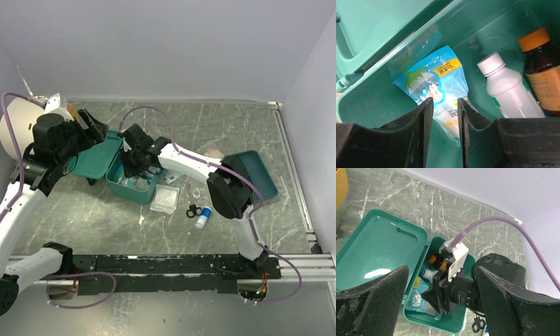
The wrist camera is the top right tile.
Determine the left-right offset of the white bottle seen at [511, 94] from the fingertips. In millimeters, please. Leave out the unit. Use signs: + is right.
72
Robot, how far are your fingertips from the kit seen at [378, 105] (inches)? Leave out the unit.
3.2
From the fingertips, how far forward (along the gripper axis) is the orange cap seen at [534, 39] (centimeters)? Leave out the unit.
4.3
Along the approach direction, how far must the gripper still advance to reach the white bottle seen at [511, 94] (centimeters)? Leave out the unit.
0.7
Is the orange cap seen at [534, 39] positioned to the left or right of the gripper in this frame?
right
